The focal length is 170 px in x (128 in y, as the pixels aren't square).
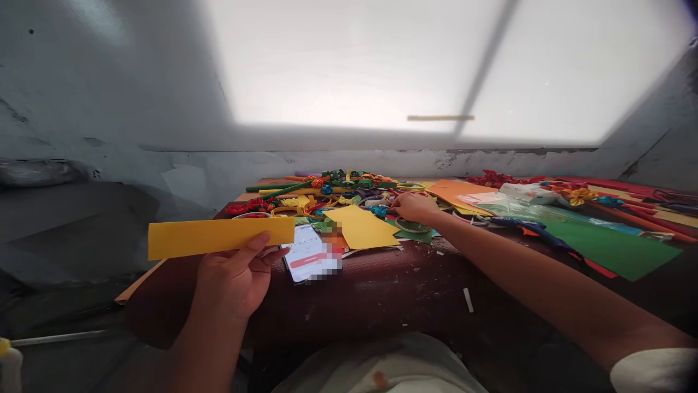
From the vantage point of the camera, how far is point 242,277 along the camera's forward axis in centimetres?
18.9

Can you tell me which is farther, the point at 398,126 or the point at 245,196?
the point at 398,126

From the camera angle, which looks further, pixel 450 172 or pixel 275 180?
pixel 450 172

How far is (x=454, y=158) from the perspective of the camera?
855mm

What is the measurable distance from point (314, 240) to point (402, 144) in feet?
2.225

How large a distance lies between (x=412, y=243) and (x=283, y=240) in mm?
235

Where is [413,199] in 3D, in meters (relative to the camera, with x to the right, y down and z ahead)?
(0.130, 0.011, 0.358)

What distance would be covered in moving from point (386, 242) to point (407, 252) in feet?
0.139

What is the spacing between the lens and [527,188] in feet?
1.872

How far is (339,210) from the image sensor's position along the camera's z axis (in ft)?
1.341

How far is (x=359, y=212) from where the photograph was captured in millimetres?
415

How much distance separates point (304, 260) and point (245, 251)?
97mm

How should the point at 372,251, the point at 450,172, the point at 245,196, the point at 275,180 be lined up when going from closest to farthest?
the point at 372,251 → the point at 245,196 → the point at 275,180 → the point at 450,172

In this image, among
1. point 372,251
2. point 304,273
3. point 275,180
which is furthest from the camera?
point 275,180

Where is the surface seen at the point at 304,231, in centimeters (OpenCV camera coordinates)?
(-9.7, 9.6, 34.9)

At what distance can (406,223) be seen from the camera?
403 mm

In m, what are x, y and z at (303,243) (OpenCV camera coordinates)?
(-0.089, 0.116, 0.312)

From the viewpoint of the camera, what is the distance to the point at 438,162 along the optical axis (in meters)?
0.851

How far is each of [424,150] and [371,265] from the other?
0.747 m

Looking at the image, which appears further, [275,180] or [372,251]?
[275,180]

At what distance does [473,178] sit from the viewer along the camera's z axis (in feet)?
2.536

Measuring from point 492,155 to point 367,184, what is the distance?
0.802 metres

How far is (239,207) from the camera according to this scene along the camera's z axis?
412mm
